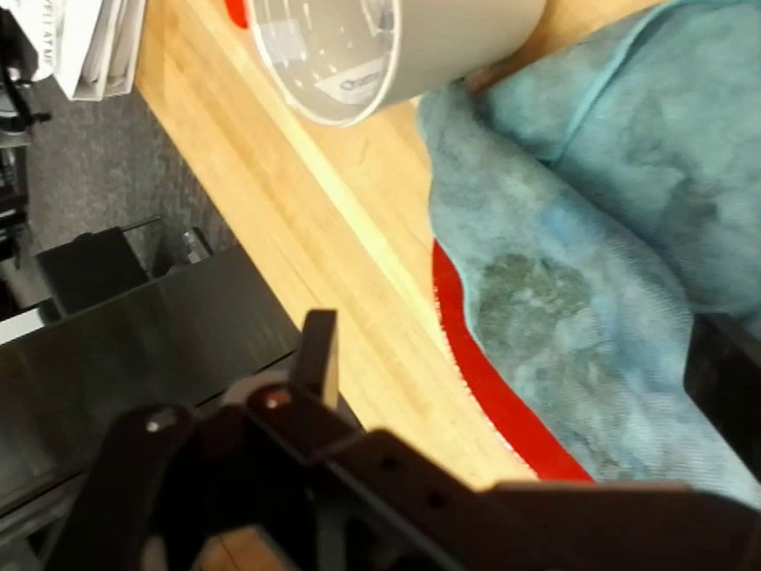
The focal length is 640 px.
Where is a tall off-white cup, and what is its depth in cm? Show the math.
Position in the image: (378, 23)
Edges: (254, 38), (526, 38)
Span in pixels = 526 - 254 = 272 px
Physical span ~ 13.1 cm
Distance = focal length * physical span / span in pixels = 640 * 13.1 / 272 = 30.8 cm
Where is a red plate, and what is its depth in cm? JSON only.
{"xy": [513, 419], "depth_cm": 40.6}
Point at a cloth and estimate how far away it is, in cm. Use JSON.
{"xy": [699, 169], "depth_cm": 27.3}
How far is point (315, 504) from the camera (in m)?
0.095
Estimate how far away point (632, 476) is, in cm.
31.4
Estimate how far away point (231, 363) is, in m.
2.139
